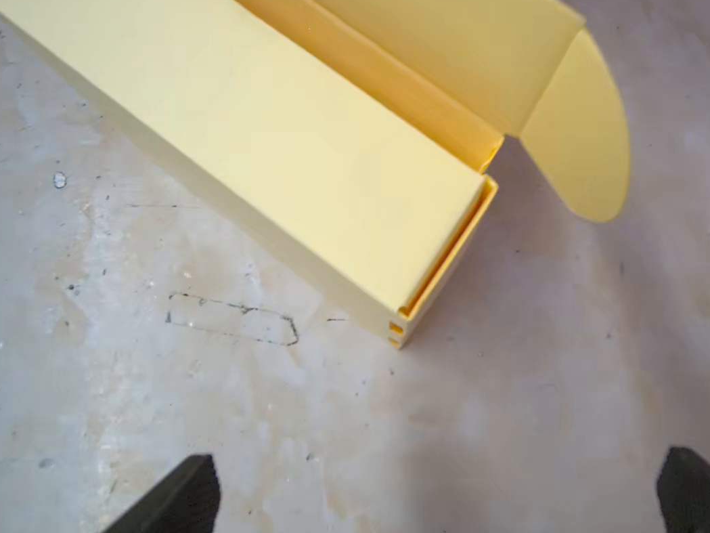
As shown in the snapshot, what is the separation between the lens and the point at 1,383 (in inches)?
8.21

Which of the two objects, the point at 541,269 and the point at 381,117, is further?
the point at 541,269

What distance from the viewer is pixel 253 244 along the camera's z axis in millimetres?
220

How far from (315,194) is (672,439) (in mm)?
194

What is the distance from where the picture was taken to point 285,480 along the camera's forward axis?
19.5cm

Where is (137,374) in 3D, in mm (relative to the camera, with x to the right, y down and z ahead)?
(-86, 40, 207)

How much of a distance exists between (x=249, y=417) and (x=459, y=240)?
0.125 metres

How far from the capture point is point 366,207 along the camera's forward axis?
0.115 meters

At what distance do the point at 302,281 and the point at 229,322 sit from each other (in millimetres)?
35

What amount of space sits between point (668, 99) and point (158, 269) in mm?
286

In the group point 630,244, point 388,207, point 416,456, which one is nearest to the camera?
point 388,207

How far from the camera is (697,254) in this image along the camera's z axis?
0.700 feet

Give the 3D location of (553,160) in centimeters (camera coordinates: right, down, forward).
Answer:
(5.2, -2.6, 11.1)

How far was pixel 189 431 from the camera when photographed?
0.660 feet

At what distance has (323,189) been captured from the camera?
11.7 centimetres

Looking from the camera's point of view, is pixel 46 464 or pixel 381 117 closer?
pixel 381 117

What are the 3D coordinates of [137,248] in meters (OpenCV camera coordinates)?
(-0.094, -0.009, 0.221)

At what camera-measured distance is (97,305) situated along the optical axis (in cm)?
21.5

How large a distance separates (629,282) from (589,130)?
0.481ft

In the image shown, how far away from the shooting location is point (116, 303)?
21.5 cm

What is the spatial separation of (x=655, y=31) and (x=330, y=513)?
0.309 m

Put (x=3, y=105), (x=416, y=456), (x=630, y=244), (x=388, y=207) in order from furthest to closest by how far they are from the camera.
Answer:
(x=3, y=105) > (x=630, y=244) > (x=416, y=456) > (x=388, y=207)

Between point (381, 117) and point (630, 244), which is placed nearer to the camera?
point (381, 117)
